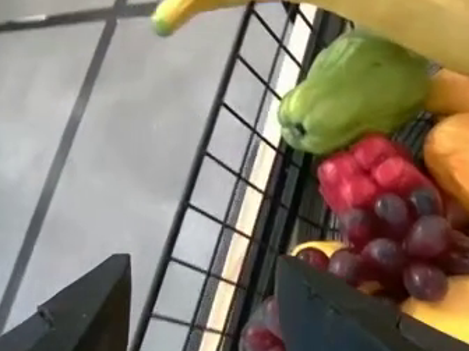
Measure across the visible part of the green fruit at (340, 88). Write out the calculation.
Real span ≈ 6.1 cm
Opposite edges: (311, 64), (393, 131)
Span in pixels = √((393 − 311)² + (131 − 64)²) = 106 px
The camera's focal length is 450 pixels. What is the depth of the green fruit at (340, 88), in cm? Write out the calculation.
Depth = focal length × real span ÷ span in pixels = 450 × 6.1 ÷ 106 = 25.9 cm
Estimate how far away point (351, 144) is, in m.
0.254
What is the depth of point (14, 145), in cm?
202.7
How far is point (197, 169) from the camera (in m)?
0.234
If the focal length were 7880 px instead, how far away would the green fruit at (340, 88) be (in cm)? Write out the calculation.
Depth = focal length × real span ÷ span in pixels = 7880 × 6.1 ÷ 106 = 453.5 cm
